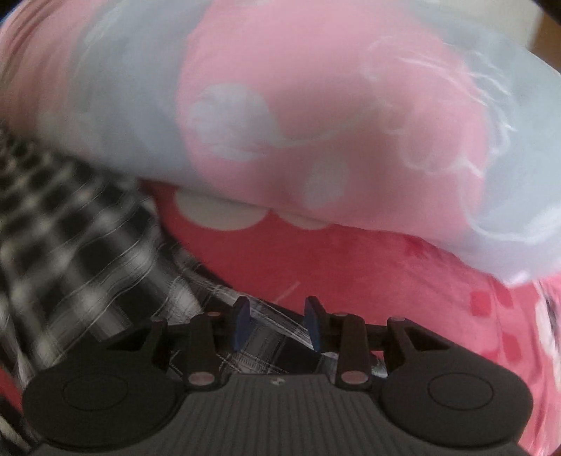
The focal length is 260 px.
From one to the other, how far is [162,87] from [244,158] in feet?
0.278

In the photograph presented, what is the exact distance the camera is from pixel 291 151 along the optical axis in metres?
0.167

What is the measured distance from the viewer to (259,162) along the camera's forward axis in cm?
17.9

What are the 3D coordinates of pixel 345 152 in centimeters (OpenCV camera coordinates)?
(4.3, -5.6, 15.9)

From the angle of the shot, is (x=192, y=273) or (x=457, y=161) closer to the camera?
(x=457, y=161)

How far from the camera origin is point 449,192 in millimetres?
152

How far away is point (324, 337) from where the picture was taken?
0.312 feet

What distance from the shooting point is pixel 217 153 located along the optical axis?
18.0cm

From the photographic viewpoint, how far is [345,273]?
0.233 meters

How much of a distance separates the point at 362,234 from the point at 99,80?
297 mm

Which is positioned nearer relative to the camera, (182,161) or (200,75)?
(200,75)

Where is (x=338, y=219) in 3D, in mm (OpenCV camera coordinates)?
(52, -18, 223)

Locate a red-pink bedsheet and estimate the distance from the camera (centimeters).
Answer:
(351,260), 24.3 centimeters

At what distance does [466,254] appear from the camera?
0.702 feet

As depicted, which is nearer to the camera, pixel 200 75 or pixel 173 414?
pixel 173 414

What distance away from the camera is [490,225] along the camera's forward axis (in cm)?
15.8

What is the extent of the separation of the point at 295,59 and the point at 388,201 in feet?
0.385

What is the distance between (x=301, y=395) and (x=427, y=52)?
20.5cm
